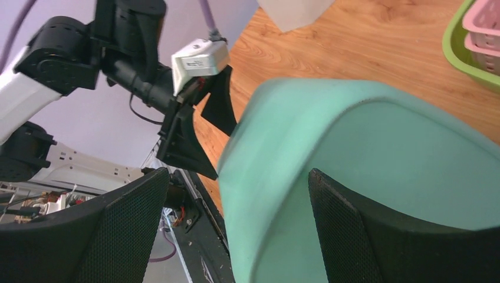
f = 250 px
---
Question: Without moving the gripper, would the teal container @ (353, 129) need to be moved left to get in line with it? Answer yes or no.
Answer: yes

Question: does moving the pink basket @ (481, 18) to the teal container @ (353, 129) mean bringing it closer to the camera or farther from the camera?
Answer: closer

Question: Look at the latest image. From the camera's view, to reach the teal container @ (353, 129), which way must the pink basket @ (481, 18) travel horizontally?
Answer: left

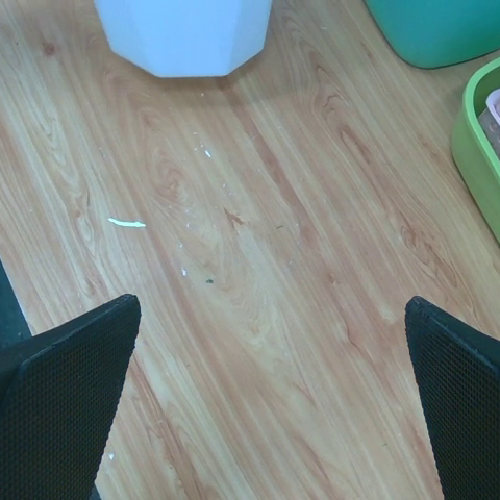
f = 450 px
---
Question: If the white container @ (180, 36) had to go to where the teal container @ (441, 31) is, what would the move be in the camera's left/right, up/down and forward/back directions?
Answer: right 257 mm / up 44 mm / forward 80 mm

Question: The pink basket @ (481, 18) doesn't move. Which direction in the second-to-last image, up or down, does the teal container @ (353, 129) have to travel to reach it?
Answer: up

